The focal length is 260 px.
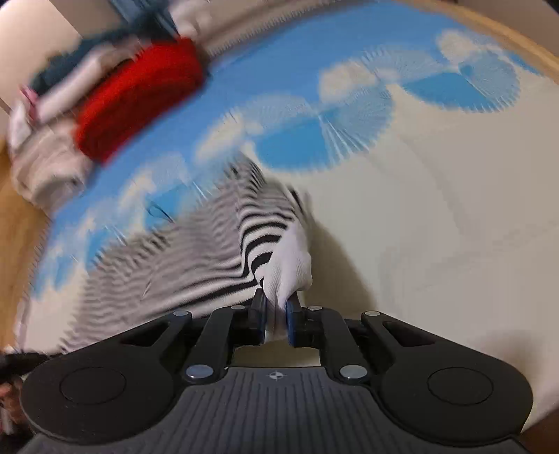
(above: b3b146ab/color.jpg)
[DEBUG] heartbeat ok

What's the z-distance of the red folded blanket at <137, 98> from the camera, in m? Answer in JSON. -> {"answer_m": 0.724}
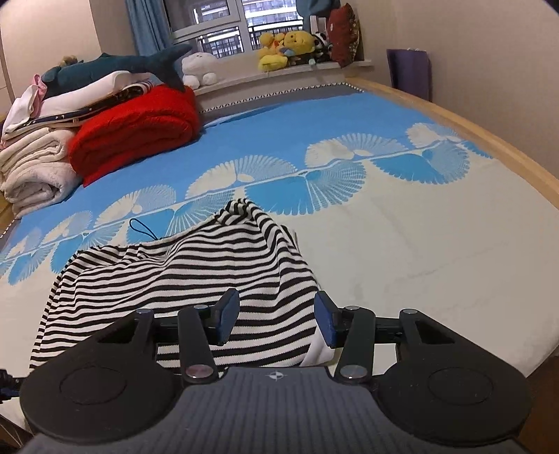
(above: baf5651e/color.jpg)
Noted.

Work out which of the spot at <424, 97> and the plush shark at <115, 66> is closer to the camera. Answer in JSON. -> {"answer": "plush shark at <115, 66>"}
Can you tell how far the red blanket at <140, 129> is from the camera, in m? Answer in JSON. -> {"answer_m": 0.826}
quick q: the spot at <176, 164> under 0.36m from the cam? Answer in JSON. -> {"answer": false}
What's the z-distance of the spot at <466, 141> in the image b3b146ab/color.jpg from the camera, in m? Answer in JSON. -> {"answer_m": 0.264}
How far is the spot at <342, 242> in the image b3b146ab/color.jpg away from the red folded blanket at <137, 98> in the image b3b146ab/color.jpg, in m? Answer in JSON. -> {"answer_m": 0.858}
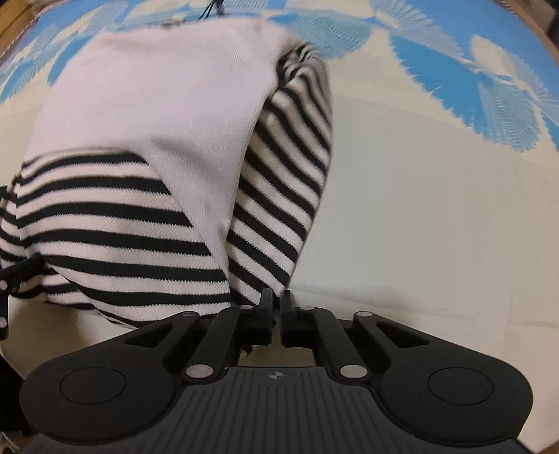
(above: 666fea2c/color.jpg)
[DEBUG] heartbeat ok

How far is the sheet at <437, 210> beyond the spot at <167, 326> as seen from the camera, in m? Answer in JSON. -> {"answer_m": 0.099}
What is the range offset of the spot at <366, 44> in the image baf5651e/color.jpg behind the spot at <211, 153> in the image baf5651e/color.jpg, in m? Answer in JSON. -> {"answer_m": 0.325}
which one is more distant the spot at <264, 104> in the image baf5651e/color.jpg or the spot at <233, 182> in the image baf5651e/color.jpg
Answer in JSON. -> {"answer": "spot at <264, 104> in the image baf5651e/color.jpg"}
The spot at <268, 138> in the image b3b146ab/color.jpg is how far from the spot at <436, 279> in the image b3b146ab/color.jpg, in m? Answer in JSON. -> {"answer_m": 0.363}
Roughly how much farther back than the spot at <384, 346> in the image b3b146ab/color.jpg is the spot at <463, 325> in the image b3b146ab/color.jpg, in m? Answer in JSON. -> {"answer_m": 0.115}
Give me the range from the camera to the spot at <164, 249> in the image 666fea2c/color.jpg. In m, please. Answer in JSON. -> {"answer_m": 0.131}
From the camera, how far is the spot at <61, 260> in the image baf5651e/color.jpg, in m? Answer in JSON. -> {"answer_m": 0.514}
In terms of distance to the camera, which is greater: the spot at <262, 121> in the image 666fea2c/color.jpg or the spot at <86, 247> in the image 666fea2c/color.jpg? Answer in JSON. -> {"answer": "spot at <262, 121> in the image 666fea2c/color.jpg"}
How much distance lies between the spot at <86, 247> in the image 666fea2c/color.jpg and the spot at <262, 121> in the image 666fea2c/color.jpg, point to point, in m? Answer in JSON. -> {"answer_m": 0.123}
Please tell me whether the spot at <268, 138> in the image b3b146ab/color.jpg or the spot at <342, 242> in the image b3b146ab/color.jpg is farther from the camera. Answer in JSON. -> {"answer": "spot at <268, 138> in the image b3b146ab/color.jpg"}
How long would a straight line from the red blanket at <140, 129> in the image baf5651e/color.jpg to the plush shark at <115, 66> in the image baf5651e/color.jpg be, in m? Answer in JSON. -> {"answer_m": 0.396}
